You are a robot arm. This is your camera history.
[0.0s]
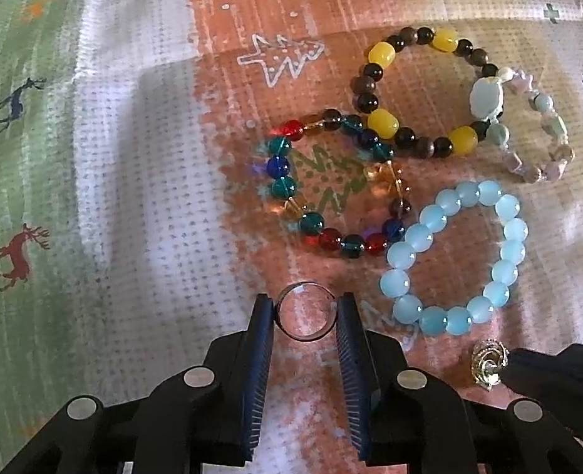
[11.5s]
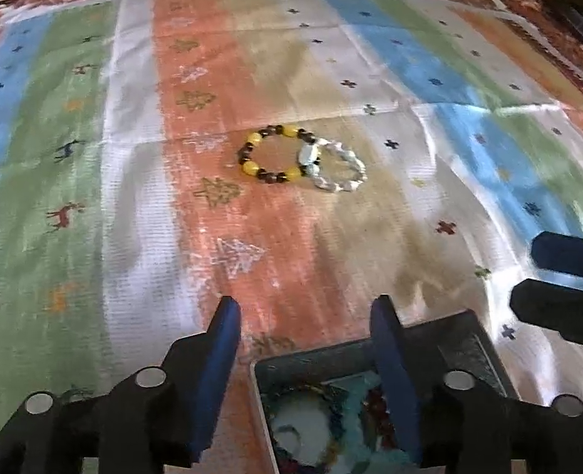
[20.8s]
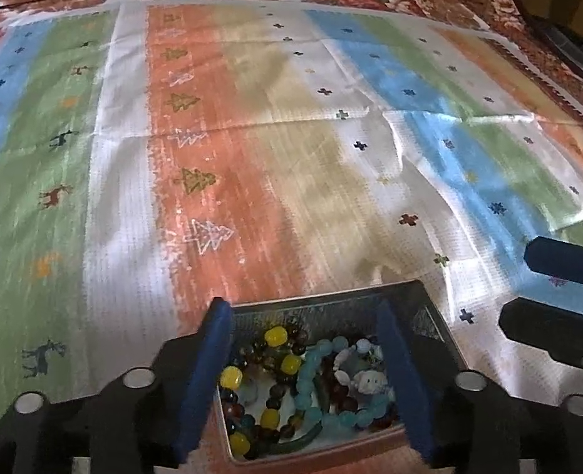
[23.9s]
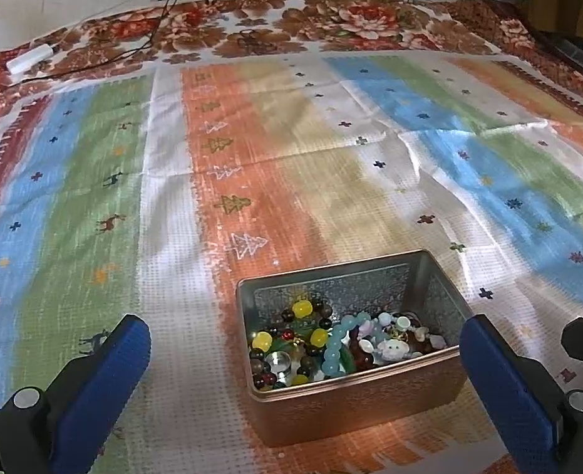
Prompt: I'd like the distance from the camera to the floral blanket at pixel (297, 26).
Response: 960 mm

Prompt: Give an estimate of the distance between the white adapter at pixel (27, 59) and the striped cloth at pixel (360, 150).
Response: 973 mm

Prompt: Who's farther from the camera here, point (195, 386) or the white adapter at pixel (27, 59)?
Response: The white adapter at pixel (27, 59)

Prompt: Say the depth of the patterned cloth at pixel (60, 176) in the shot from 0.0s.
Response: 153 mm

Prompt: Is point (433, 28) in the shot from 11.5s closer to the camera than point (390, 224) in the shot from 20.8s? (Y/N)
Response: N

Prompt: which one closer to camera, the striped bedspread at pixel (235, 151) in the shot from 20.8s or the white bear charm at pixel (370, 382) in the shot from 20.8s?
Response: The white bear charm

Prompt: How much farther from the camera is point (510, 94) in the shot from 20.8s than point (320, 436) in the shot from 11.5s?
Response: 426 mm

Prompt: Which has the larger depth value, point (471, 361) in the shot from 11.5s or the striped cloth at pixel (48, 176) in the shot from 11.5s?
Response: The striped cloth at pixel (48, 176) in the shot from 11.5s

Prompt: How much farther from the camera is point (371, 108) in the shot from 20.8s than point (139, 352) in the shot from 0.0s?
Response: 350 mm

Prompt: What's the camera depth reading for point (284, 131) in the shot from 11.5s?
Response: 391 mm

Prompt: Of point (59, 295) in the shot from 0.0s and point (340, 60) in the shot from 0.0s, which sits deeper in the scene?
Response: Point (340, 60) in the shot from 0.0s

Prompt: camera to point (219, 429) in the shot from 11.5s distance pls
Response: 221 mm

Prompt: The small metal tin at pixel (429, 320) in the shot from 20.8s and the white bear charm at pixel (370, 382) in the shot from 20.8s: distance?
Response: 60 mm

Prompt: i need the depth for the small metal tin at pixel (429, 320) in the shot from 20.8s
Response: 234 mm

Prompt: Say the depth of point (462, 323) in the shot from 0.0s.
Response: 144 mm

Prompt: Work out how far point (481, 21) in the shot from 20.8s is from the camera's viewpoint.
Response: 955 mm

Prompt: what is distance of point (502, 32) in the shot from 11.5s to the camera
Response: 743 mm

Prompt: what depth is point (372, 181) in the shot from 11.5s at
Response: 368 mm

